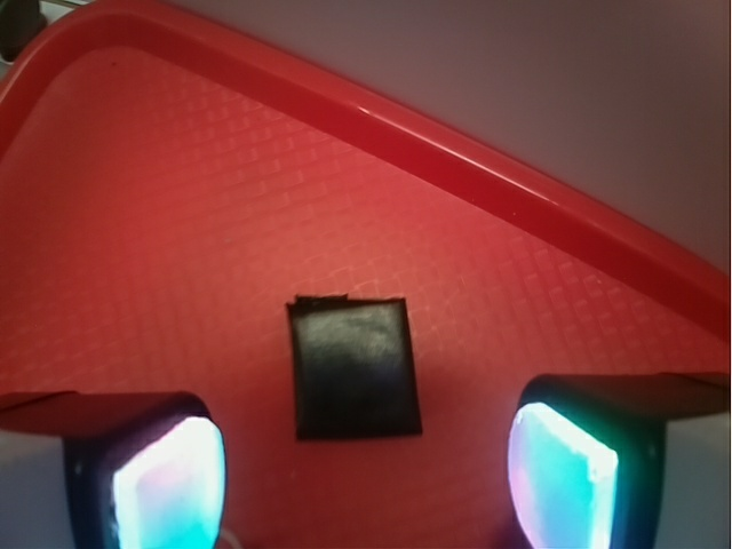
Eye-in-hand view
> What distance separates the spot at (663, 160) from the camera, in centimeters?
approx. 17.0 centimeters
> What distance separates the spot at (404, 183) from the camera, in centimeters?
approx. 16.8 centimeters
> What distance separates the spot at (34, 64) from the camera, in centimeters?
approx. 16.9 centimeters
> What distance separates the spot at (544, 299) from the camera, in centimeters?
approx. 16.1 centimeters
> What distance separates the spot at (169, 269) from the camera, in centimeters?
approx. 16.1 centimeters
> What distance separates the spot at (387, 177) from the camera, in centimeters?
approx. 16.9 centimeters
